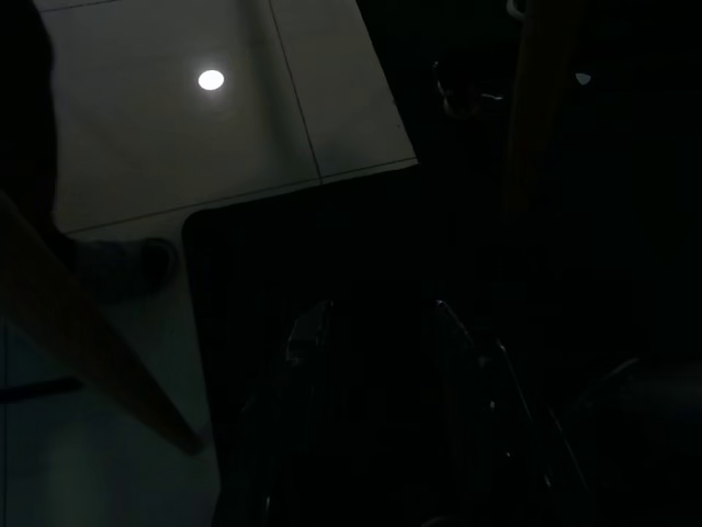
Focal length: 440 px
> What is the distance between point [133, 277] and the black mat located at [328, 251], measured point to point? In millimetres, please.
About 319 mm
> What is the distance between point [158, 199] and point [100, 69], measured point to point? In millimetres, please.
About 342 mm
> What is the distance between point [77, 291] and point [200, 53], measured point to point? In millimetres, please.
About 783 mm
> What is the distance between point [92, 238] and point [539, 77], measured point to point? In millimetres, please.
About 734 mm
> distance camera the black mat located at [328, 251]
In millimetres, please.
About 743 mm
